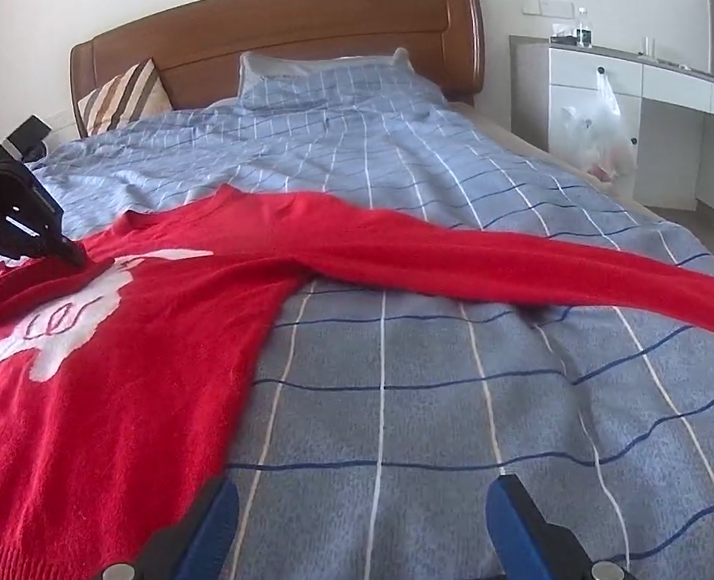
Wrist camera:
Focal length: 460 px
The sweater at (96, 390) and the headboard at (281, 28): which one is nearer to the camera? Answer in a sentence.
Looking at the sweater at (96, 390) and the headboard at (281, 28), what sits nearer the lens is the sweater.
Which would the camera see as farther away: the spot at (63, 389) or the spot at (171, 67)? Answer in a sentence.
In terms of distance to the camera, between the spot at (63, 389) and the spot at (171, 67) the larger belongs to the spot at (171, 67).
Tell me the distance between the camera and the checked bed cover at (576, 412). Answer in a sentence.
Looking through the camera, the checked bed cover at (576, 412) is about 0.188 m away.
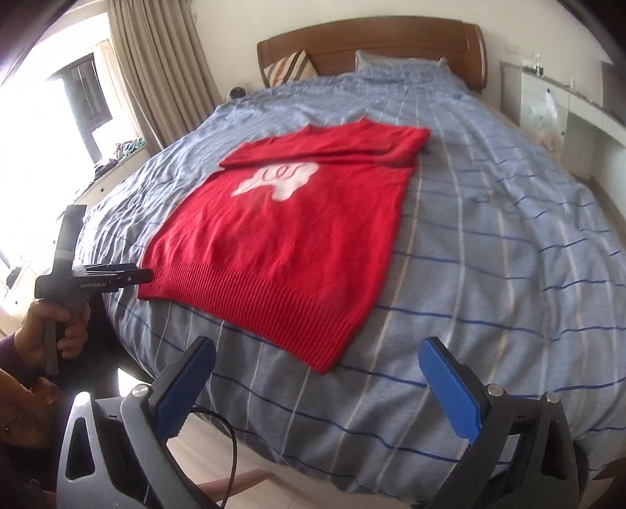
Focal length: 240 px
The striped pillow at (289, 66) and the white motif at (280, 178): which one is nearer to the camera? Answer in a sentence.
Looking at the striped pillow at (289, 66) and the white motif at (280, 178), what sits nearer the lens is the white motif.
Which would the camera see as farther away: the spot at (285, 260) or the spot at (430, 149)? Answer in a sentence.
In terms of distance to the camera, between the spot at (285, 260) and the spot at (430, 149) the larger belongs to the spot at (430, 149).
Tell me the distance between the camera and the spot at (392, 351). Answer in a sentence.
Looking through the camera, the spot at (392, 351) is about 0.161 m away.
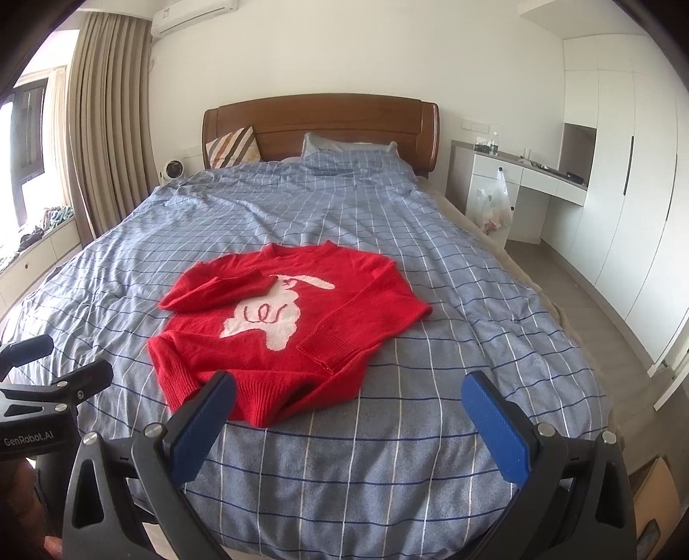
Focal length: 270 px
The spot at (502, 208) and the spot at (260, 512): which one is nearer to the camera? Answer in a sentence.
Looking at the spot at (502, 208) and the spot at (260, 512), what sits nearer the lens is the spot at (260, 512).
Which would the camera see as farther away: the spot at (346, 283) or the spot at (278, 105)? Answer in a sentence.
In terms of distance to the camera, between the spot at (346, 283) and the spot at (278, 105) the larger belongs to the spot at (278, 105).
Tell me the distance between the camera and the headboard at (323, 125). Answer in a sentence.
Looking through the camera, the headboard at (323, 125) is about 1.607 m away.
